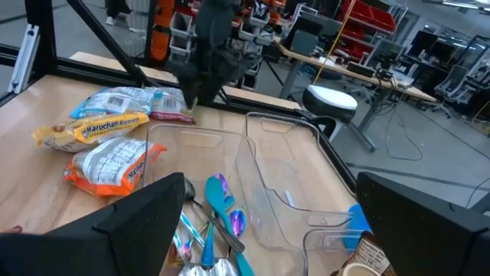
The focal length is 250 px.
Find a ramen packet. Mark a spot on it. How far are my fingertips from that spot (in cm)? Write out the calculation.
Where the fingertips would meet: at (269, 183), depth ≈ 10.9 cm
Ramen packet: at (73, 136), depth ≈ 35.2 cm
Forward = object depth - fingertip depth = 35.2 - 10.9 = 24.3 cm
Right of the fingertips ≈ -25.6 cm
Down from the fingertips ≈ -2.4 cm
Total distance = sqrt(forward^2 + right^2 + down^2) = sqrt(24.3^2 + (-25.6)^2 + (-2.4)^2) = 35.4 cm
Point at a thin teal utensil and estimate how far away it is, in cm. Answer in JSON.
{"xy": [213, 192], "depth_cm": 41.2}
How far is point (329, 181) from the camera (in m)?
0.587
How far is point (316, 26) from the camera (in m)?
2.152
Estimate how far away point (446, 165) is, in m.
3.105
